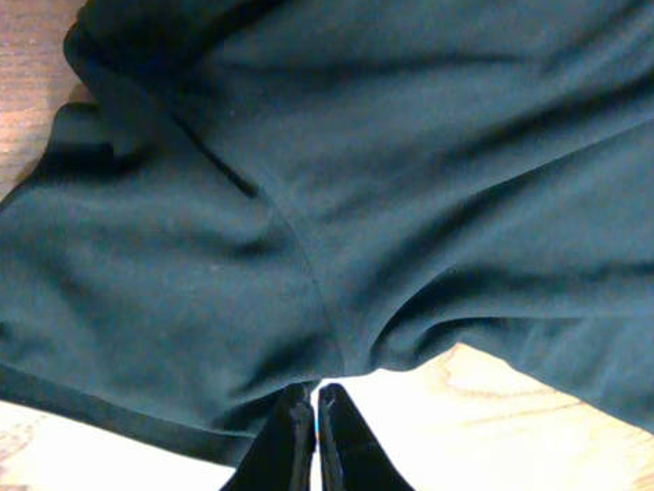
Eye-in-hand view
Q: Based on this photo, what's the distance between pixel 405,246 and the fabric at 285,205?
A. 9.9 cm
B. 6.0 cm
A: B.
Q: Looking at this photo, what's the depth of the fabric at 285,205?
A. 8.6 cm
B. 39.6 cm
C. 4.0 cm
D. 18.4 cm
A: D.
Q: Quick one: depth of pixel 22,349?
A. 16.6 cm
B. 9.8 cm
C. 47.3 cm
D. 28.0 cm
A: A.
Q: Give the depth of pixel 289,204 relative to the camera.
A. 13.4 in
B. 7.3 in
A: B.
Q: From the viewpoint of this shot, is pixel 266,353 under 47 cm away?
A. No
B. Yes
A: B.
